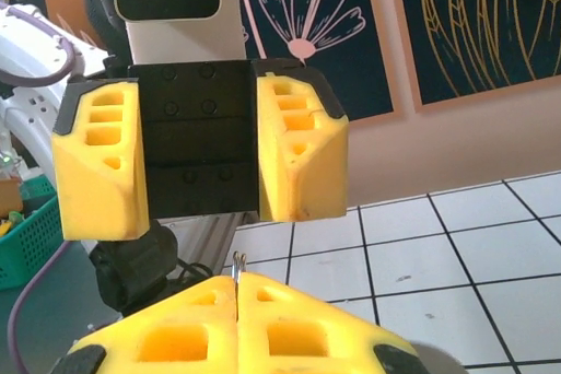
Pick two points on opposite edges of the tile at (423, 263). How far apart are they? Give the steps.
Actual size ≈ 9.5 cm
Edge pixels: (370, 270), (457, 259)
Size in pixels = √((457 − 370)² + (270 − 259)²) = 88 px
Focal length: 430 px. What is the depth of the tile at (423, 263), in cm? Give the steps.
Depth = focal length × actual size ÷ size in pixels = 430 × 9.5 ÷ 88 = 46.4 cm
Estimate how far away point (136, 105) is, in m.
0.146
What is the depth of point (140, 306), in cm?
46.1
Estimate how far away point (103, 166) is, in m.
0.115
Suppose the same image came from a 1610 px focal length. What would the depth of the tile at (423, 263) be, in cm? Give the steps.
Depth = focal length × actual size ÷ size in pixels = 1610 × 9.5 ÷ 88 = 173.8 cm
